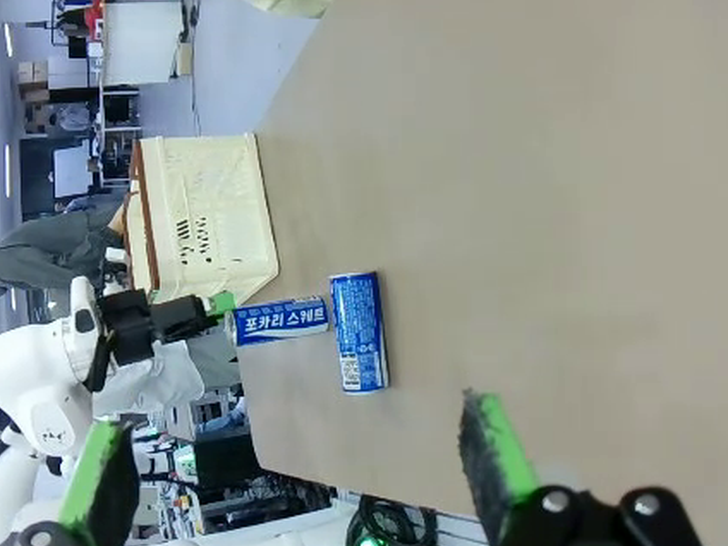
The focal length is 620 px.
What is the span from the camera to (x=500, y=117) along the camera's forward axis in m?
0.47

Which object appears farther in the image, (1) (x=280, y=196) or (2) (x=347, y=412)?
(1) (x=280, y=196)

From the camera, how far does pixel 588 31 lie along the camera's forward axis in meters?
0.38

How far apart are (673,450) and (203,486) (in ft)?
9.51

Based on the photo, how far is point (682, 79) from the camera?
31.8 centimetres

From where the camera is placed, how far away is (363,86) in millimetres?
665

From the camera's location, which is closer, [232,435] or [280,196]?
[280,196]

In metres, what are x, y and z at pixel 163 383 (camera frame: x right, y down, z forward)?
(-0.721, 0.408, 2.142)

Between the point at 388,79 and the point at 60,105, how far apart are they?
4773 millimetres

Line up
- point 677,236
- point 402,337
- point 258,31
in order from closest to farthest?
point 677,236
point 402,337
point 258,31

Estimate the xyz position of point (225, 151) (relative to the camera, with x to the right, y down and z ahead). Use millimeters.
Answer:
(-224, -198, 978)

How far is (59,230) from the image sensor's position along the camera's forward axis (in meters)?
1.90

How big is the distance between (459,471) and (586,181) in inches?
12.39

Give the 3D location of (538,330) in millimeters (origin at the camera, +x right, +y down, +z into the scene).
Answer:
(135, 45, 464)

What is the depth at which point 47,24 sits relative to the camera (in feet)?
14.55

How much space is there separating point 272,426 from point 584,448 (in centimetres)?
78.5

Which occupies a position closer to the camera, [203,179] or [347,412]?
[347,412]

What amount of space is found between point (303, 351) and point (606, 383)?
23.14 inches

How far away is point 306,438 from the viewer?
0.96 m

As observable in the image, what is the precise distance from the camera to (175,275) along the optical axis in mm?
908

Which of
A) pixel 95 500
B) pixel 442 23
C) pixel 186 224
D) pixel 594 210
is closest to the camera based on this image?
pixel 95 500

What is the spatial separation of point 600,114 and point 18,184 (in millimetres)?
5157

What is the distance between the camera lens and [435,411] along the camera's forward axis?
60.8 cm
